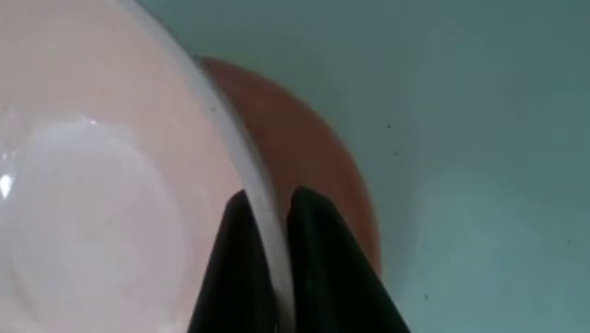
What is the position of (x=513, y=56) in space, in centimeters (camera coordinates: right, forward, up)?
(6.8, 18.8, 3.4)

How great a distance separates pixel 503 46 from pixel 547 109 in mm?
26

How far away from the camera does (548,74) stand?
0.184m

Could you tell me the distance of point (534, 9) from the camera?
19.6 cm

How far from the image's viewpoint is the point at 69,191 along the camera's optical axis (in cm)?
15.5

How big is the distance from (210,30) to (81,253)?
0.310ft

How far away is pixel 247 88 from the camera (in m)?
0.199

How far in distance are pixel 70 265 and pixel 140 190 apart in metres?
0.032

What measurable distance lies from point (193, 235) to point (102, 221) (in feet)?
0.092

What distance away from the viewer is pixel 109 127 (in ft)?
0.487

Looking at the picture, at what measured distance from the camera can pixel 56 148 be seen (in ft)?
0.502

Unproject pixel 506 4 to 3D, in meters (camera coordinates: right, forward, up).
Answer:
(0.068, 0.198, 0.052)

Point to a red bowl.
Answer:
[330,167]

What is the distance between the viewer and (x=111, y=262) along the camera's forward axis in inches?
6.06

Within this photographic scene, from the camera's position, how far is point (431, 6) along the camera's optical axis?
20.1cm
